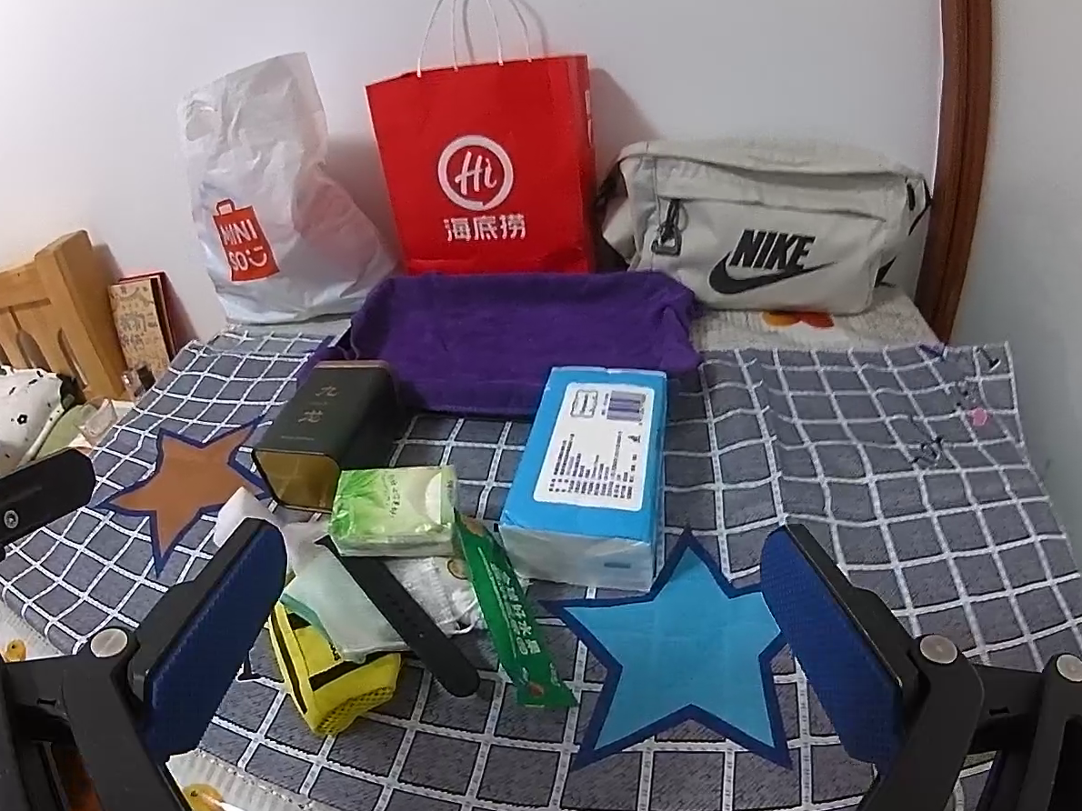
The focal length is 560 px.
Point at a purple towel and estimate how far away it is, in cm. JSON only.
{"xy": [465, 342], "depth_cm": 58.6}
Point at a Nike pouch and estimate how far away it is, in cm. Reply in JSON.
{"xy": [752, 223], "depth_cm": 53.7}
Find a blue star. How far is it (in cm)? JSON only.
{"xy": [682, 650], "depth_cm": 27.9}
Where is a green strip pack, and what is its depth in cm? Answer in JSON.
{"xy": [510, 617], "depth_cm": 27.7}
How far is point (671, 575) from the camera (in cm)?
32.7
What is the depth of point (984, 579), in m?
0.260
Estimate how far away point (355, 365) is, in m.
0.462
